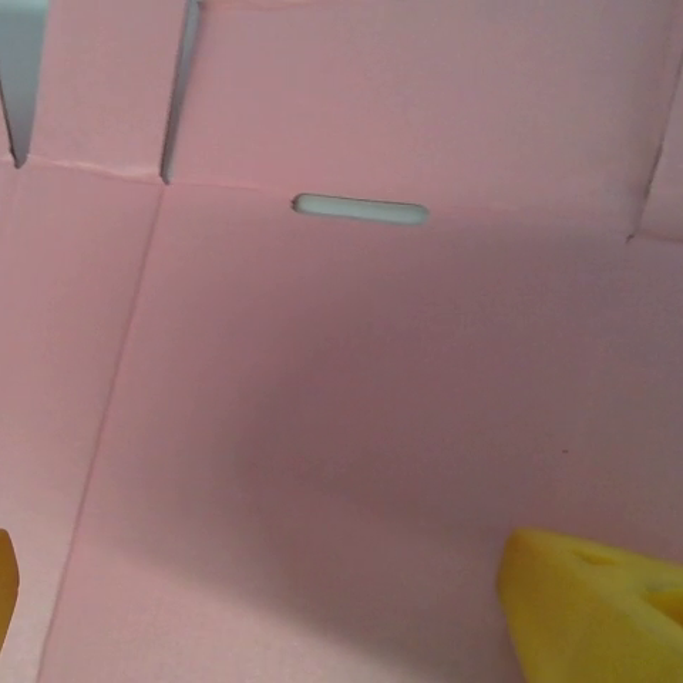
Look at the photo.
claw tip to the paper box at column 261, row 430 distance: 0.03 m.
